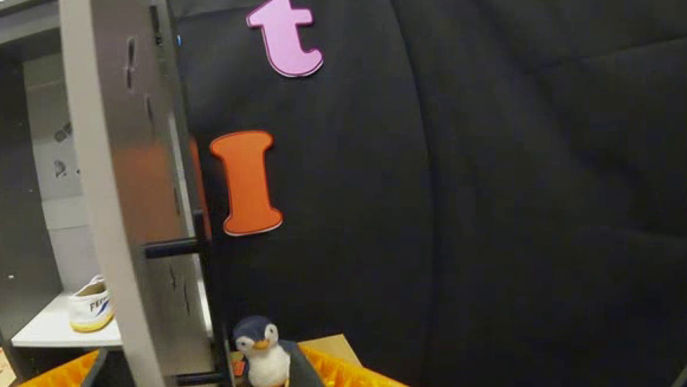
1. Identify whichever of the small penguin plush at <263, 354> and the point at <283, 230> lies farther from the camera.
The point at <283, 230>.
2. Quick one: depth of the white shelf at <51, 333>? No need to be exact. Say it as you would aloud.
Forty-four centimetres.
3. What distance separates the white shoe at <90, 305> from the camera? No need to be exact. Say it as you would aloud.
Forty-eight centimetres.
